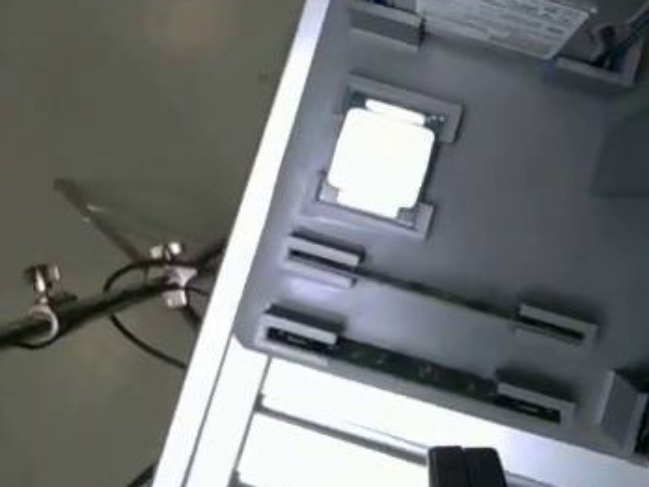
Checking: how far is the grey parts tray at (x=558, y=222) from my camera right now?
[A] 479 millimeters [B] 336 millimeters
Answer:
[B] 336 millimeters
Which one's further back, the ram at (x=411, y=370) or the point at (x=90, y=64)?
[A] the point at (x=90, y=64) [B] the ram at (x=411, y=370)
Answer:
[A] the point at (x=90, y=64)
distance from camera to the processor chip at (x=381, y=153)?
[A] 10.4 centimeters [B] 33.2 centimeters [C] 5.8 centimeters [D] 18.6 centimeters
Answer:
[B] 33.2 centimeters
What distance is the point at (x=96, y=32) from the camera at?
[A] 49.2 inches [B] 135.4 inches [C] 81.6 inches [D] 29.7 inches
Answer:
[A] 49.2 inches
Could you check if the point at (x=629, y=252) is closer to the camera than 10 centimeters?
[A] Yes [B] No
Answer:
[B] No
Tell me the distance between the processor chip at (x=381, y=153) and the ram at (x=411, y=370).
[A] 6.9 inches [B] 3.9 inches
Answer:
[B] 3.9 inches
